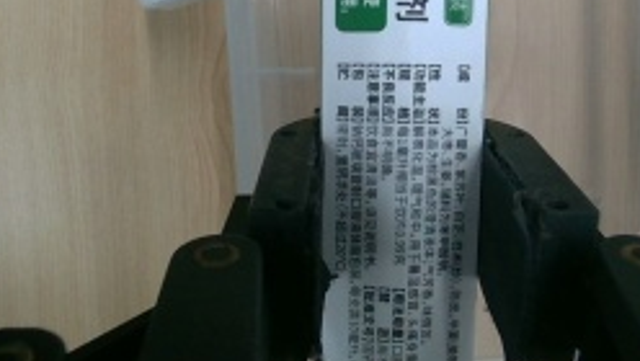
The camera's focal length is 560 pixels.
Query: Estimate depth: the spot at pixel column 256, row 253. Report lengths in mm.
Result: 73mm
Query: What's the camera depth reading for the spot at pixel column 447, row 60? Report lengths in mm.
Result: 91mm
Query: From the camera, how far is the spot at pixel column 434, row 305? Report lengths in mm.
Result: 101mm
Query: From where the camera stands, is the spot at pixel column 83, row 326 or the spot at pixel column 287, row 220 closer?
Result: The spot at pixel column 287, row 220
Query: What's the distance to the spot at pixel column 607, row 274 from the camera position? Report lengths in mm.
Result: 68mm
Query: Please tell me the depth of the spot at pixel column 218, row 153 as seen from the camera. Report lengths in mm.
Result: 261mm
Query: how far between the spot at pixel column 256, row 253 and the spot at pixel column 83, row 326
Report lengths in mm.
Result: 231mm
